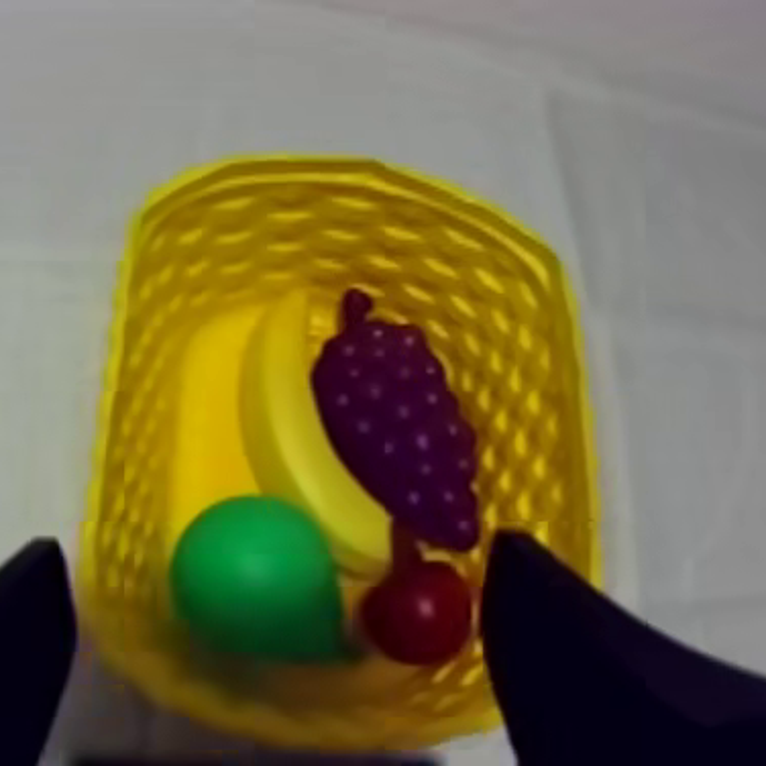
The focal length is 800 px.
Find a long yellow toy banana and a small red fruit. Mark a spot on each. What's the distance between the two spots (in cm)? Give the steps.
Long yellow toy banana: pixel (286, 439), depth ≈ 33.6 cm
Small red fruit: pixel (418, 614), depth ≈ 31.6 cm
Gap in the image plane ≈ 9.0 cm
Depth gap = 33.6 - 31.6 = 2.0 cm
Total distance = √(gap in the image plane² + depth gap²) = √(9.0² + 2.0²) = 9.2 cm
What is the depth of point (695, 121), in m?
0.53
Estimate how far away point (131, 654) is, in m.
0.22
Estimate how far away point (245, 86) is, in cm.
45.8
